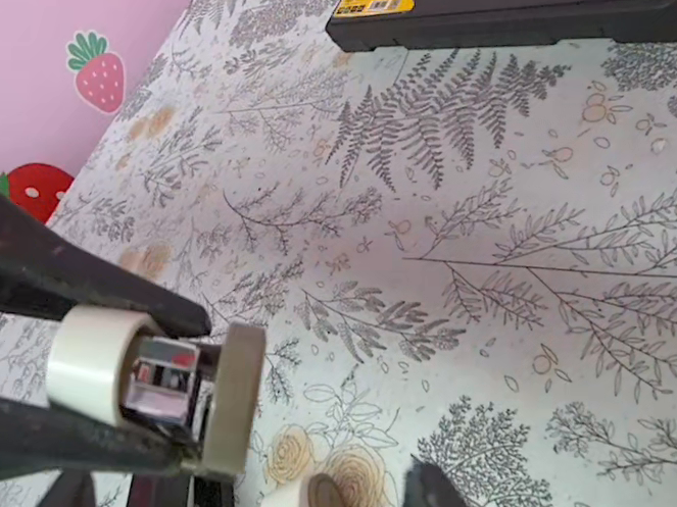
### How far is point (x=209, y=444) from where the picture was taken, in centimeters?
13.5

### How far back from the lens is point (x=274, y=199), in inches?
18.4

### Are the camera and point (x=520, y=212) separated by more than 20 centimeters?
yes

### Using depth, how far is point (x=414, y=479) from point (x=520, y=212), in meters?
0.258

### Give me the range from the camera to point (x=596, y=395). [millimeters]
283

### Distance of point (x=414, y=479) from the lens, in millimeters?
99

